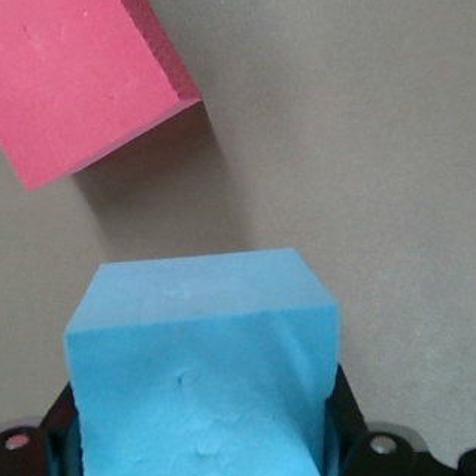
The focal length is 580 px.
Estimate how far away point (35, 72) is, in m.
0.188
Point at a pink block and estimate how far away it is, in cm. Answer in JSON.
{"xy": [66, 61], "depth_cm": 18.7}
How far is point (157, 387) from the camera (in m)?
0.128
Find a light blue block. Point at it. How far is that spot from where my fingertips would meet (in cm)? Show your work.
Where the fingertips would meet: pixel (211, 410), depth: about 16.4 cm
Light blue block: pixel (202, 357), depth: about 12.9 cm
Forward = object depth - fingertip depth = 12.9 - 16.4 = -3.5 cm
Right of the fingertips: about 0.0 cm
Down from the fingertips: about -2.5 cm
Distance = sqrt(forward^2 + right^2 + down^2) = sqrt((-3.5)^2 + 0.0^2 + (-2.5)^2) = 4.3 cm
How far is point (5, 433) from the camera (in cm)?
11.6
